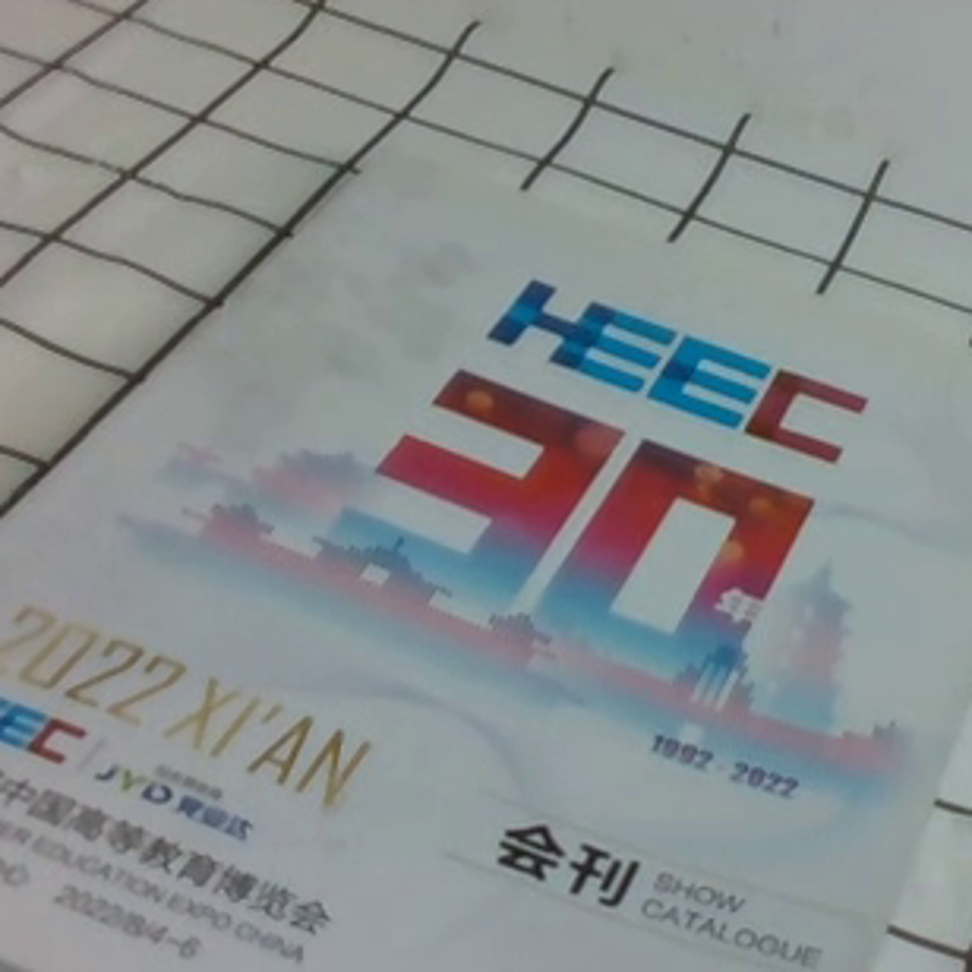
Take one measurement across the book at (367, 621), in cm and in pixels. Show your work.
Actual size ~ 21.4 cm
Opposite edges: (41, 485), (912, 849)
Size in the image = sqrt((912 - 41)**2 + (849 - 485)**2) = 944 px
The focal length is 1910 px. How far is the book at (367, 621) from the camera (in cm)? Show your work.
Depth = focal length * actual size / size in the image = 1910 * 21.4 / 944 = 43.3 cm
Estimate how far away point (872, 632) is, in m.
0.457
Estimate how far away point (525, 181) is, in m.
0.586
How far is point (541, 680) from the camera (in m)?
0.424
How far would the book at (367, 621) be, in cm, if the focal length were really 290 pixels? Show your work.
Depth = focal length * actual size / size in the image = 290 * 21.4 / 944 = 6.6 cm
